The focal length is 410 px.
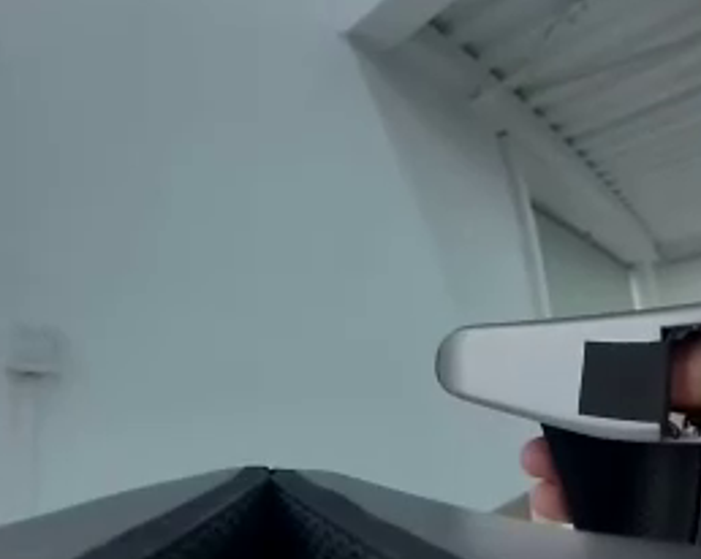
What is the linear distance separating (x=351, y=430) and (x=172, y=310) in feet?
1.758

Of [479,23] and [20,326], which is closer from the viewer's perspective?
[20,326]

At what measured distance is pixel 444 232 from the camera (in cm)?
146.8

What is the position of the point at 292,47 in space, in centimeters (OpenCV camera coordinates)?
(-15.3, -69.5, 111.4)

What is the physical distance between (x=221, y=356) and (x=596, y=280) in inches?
144.93

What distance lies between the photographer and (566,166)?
2.501 meters

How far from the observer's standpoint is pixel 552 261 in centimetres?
278.7

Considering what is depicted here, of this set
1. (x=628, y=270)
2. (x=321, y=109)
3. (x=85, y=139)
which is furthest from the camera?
(x=628, y=270)

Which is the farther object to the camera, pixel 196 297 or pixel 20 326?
pixel 196 297

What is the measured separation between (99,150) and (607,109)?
107.50 inches

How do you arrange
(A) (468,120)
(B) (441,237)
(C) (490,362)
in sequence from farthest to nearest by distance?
(A) (468,120), (B) (441,237), (C) (490,362)

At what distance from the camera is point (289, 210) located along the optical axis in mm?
983

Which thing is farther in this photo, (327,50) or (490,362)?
(327,50)

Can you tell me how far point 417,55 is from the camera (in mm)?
1538

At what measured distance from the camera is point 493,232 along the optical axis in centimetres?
176.3

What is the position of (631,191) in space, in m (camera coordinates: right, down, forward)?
(2.555, -0.765, 3.436)

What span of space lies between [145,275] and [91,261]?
0.347ft

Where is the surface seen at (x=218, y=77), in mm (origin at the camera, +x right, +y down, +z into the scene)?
(-309, -503, 904)

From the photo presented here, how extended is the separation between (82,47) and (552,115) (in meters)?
2.494

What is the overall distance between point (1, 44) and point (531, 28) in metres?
1.990

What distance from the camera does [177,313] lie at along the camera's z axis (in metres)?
0.737

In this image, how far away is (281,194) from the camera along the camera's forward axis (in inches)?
38.44

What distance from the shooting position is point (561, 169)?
2497mm
